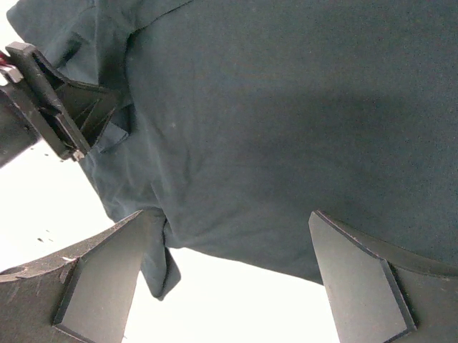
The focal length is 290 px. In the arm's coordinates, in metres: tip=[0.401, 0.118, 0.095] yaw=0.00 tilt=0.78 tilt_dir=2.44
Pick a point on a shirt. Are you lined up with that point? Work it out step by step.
Shirt: pixel (286, 107)
Spot straight below the gripper: (308, 165)
Gap right in the picture ≈ -0.022 m
Gap up in the picture ≈ 0.044 m
Picture right, in the arm's axes = (cos(yaw), sin(yaw)) = (cos(0.00), sin(0.00)) = (1.000, 0.000)
Picture up, in the arm's axes = (-sin(yaw), cos(yaw)) = (0.000, 1.000)
Move = gap right × picture right + gap up × picture up = -0.022 × (1.000, 0.000) + 0.044 × (0.000, 1.000) = (-0.022, 0.044) m
New position = tip + move = (0.401, 0.118) + (-0.022, 0.044) = (0.379, 0.162) m
Distance to move = √((-0.022)² + 0.044²) = 0.049 m
Lined up (within 0.02 m)? 0.049 ≥ 0.02, so no
